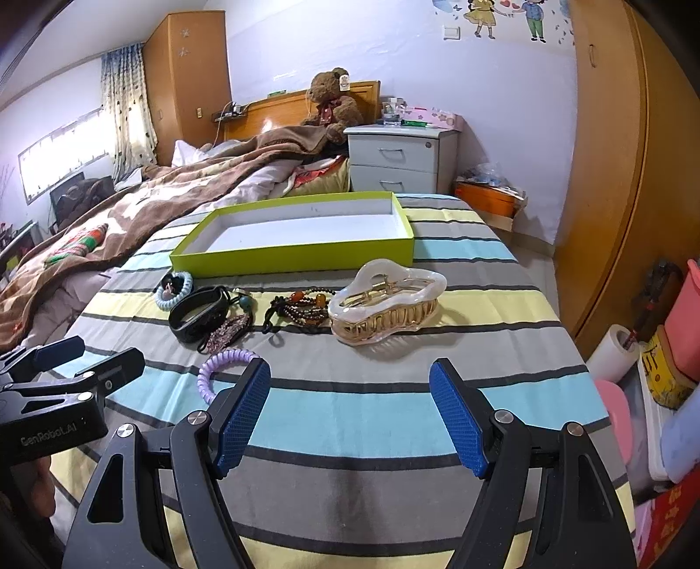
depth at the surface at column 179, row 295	0.243 m.
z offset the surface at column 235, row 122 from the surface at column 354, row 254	1.484 m.
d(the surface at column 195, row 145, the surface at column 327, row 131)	1.409 m.
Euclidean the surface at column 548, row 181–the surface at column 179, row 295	1.523 m.
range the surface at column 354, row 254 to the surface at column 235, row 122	2.227 m.
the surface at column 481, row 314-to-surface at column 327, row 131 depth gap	0.852 m.
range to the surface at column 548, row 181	0.997 m.
